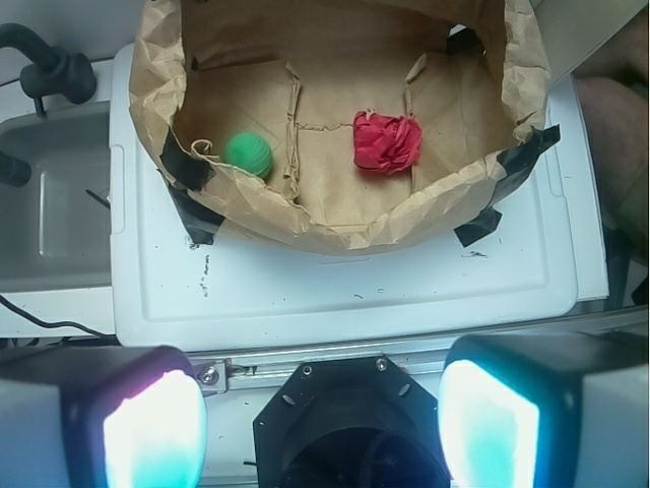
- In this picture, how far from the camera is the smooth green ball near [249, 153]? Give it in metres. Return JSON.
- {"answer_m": 0.282}
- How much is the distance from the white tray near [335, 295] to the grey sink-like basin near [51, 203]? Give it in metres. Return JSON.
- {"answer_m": 0.290}
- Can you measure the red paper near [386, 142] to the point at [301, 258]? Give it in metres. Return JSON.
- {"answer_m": 0.118}
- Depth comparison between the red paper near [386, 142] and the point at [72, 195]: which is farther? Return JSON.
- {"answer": "point at [72, 195]"}
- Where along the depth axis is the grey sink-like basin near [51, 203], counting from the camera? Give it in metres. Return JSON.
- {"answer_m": 0.313}
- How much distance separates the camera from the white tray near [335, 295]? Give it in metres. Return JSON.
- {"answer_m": 0.287}
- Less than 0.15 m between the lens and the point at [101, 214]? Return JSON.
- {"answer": false}
